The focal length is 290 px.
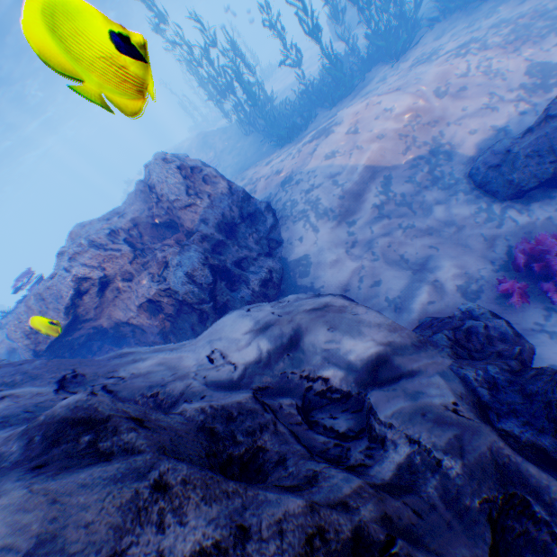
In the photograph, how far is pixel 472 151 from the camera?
6.43 metres

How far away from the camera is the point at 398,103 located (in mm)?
7492

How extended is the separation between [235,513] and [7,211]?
93.4 metres

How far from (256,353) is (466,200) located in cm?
546

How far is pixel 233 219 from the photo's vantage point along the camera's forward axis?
22.3 ft

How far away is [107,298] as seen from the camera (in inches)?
240

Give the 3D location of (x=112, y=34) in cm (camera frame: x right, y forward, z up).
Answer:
(-73, 126, 108)

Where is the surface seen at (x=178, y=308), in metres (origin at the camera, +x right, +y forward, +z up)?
(-2.05, 5.91, -0.61)

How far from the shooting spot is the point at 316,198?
23.1 ft

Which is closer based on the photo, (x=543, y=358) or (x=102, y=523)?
(x=102, y=523)

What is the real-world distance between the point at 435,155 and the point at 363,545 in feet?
24.1

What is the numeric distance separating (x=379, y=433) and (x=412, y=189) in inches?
217

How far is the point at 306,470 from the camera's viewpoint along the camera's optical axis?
2.03m

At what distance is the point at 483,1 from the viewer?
9898mm

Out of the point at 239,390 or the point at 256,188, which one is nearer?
the point at 239,390

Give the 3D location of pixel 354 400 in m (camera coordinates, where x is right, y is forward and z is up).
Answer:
(0.78, 3.00, -1.27)

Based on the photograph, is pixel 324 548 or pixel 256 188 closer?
pixel 324 548

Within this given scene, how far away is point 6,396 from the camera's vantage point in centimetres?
261

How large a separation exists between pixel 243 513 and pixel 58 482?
800mm

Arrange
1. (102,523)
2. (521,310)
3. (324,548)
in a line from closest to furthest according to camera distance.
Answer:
(102,523) < (324,548) < (521,310)

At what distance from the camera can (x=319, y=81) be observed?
13.8 metres

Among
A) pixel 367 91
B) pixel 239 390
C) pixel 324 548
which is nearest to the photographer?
pixel 324 548

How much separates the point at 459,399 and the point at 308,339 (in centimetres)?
158
